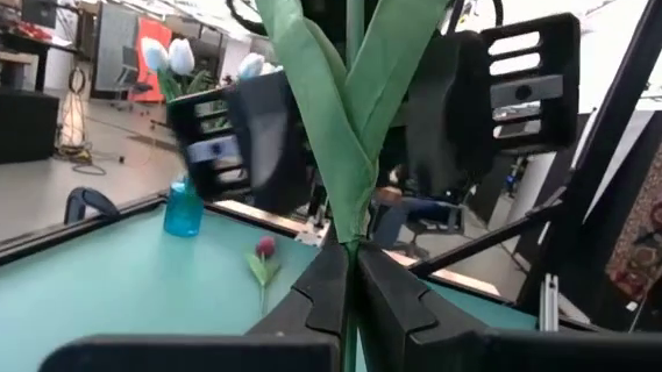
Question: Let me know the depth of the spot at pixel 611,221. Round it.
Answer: 2.85m.

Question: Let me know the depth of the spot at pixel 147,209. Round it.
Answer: 0.70m.

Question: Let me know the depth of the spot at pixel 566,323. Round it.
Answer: 0.69m.

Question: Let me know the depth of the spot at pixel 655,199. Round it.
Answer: 2.50m.

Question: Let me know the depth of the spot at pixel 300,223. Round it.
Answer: 0.84m.

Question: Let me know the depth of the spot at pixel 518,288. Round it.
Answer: 0.72m.

